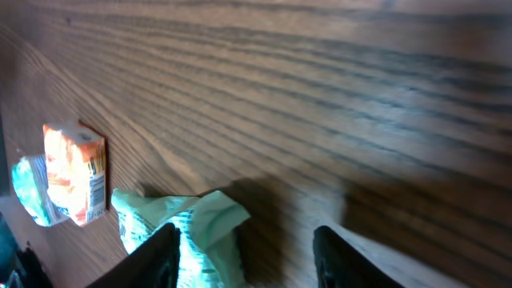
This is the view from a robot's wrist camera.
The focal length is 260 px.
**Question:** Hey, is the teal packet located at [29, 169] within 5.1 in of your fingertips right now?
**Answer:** no

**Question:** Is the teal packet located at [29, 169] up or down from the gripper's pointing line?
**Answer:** down

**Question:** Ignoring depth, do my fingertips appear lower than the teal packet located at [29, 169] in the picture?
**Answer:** yes

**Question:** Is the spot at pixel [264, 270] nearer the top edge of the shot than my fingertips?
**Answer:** no

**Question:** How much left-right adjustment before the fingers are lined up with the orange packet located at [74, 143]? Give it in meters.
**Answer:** left 0.134 m

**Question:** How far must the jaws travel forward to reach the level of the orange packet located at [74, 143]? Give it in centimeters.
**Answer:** around 10.0 cm

